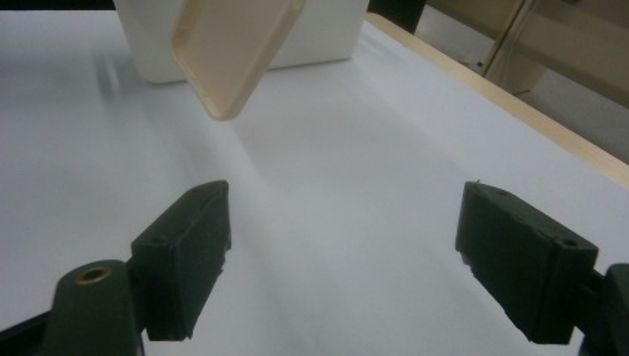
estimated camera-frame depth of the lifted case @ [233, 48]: 7.8 inches
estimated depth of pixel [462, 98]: 15.4 inches
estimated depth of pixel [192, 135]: 11.0 inches
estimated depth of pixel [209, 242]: 3.3 inches
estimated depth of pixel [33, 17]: 15.4 inches
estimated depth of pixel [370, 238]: 8.9 inches
